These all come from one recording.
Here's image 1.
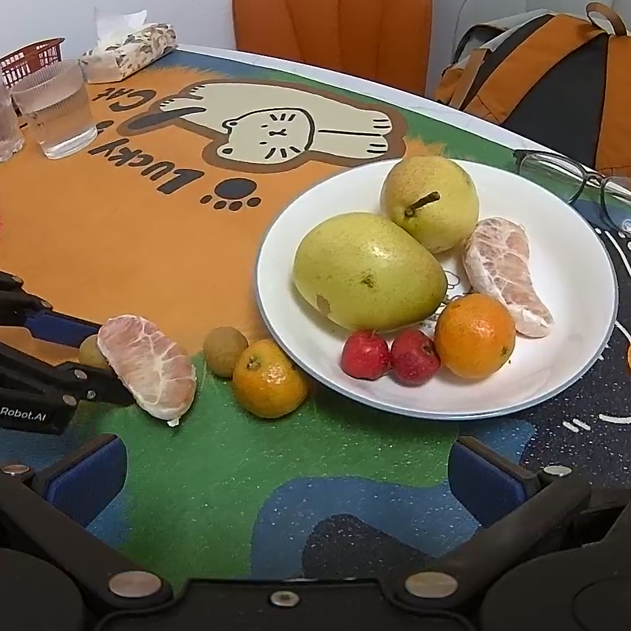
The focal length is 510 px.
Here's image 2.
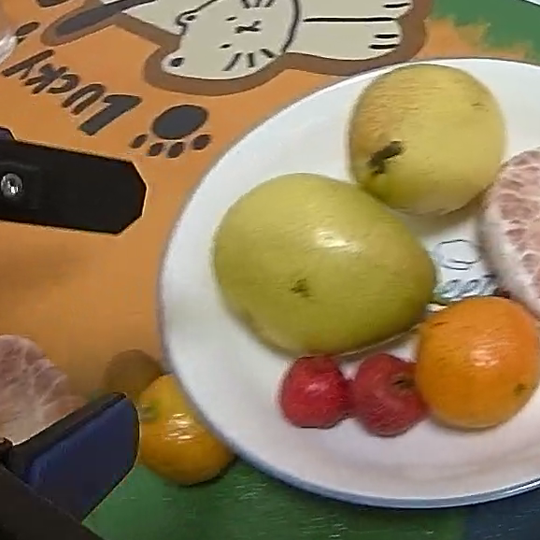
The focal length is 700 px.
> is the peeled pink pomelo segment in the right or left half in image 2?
left
